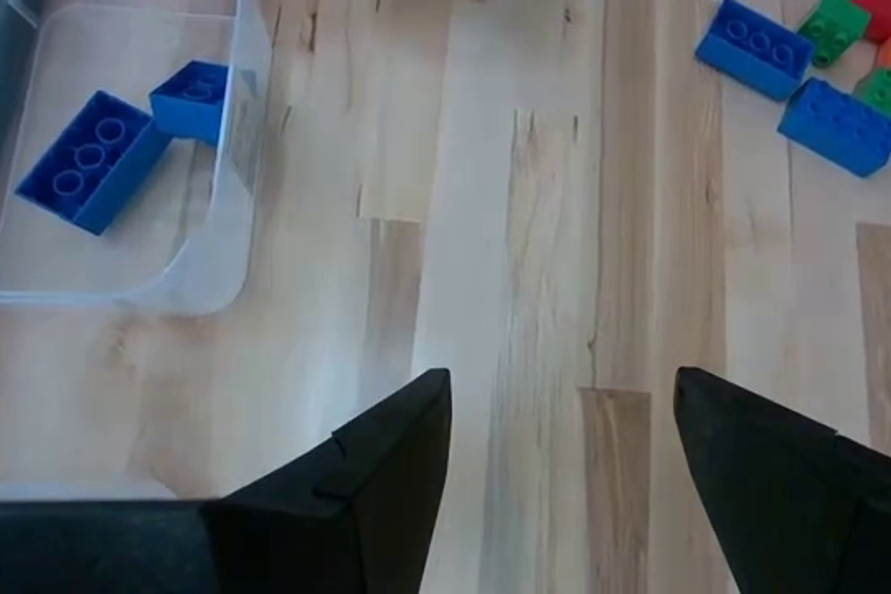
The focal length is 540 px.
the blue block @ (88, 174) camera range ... 25.8 centimeters
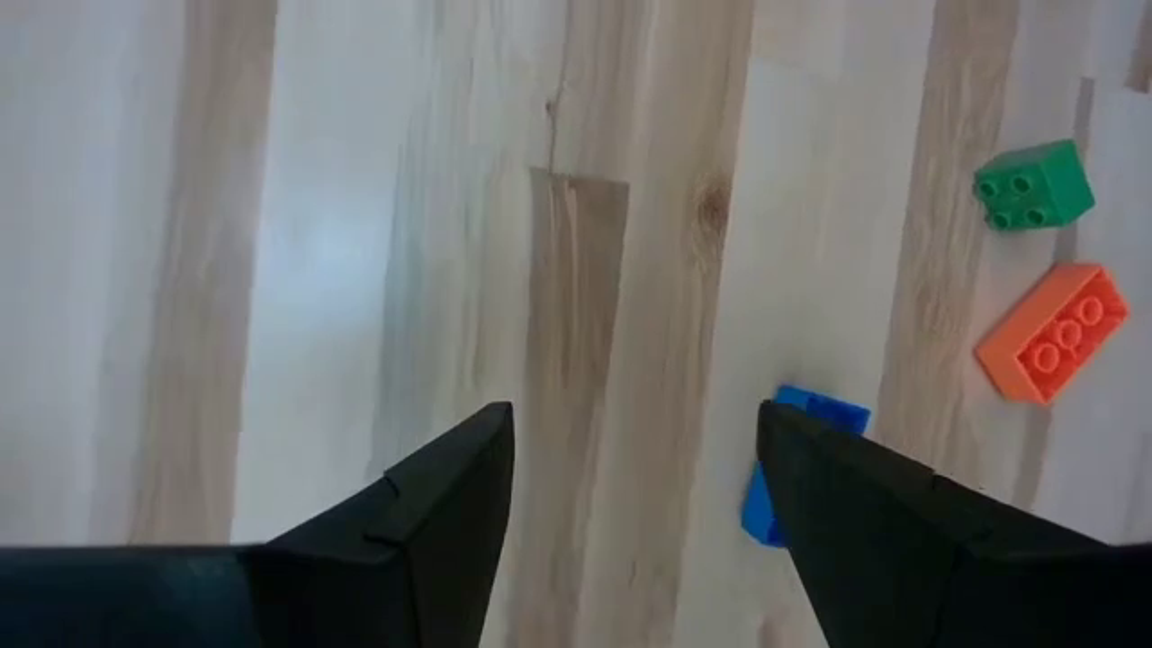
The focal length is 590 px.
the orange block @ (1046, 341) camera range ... 26.2 centimeters
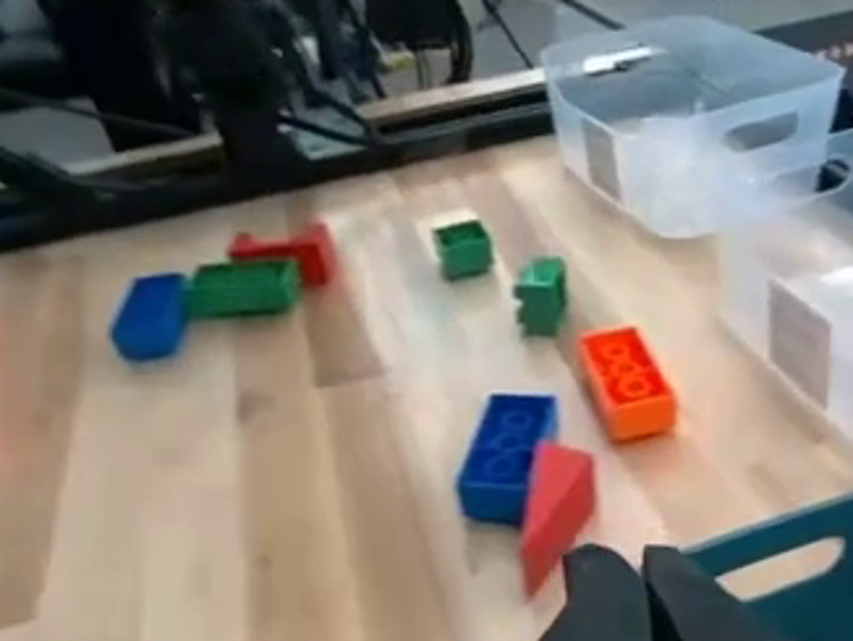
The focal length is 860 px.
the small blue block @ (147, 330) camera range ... 49.1 centimeters
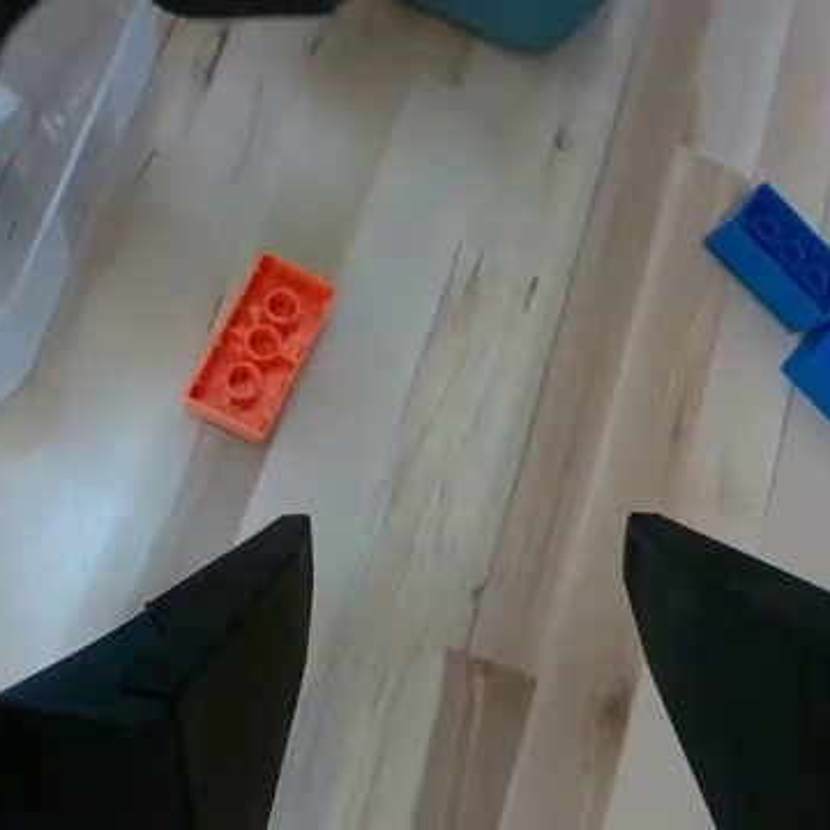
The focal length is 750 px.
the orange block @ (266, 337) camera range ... 27.6 centimeters
